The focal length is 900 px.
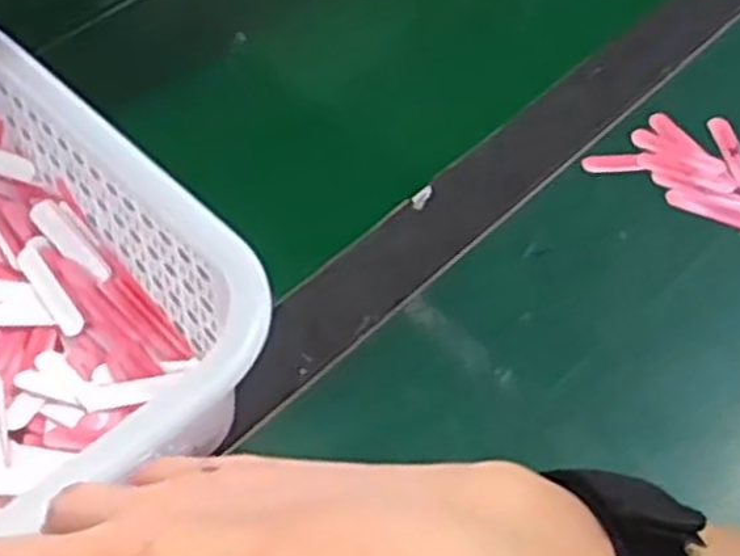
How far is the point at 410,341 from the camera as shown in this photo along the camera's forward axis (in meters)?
0.40

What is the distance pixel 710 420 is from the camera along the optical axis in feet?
1.15

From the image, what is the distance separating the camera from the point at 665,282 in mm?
396

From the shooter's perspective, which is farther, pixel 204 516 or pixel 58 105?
pixel 58 105

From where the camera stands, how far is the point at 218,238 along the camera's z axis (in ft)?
1.12

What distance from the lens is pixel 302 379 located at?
0.39m

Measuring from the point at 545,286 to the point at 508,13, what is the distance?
6.200 feet

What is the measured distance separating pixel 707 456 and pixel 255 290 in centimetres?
18.7

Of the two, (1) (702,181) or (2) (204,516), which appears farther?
(1) (702,181)

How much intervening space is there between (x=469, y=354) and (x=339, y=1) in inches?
88.96

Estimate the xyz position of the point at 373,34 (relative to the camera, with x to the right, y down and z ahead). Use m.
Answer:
(0.015, -0.667, 2.530)

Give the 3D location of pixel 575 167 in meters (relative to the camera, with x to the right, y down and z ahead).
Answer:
(0.103, -0.056, 0.447)

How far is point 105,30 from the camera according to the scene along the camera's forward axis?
1364 mm

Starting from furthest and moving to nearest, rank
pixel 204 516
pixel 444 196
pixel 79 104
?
pixel 444 196, pixel 79 104, pixel 204 516

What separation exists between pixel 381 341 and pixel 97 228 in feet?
0.44

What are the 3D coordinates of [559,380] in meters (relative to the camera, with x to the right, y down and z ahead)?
(0.081, 0.044, 0.377)

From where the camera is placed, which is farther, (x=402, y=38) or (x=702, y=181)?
(x=402, y=38)

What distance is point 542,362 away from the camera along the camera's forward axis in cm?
38.4

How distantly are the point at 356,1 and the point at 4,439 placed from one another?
225.5 centimetres

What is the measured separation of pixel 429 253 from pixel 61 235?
0.540ft

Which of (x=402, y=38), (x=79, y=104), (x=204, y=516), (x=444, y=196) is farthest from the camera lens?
(x=402, y=38)

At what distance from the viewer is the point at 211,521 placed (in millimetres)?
181

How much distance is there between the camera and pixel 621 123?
45.7cm
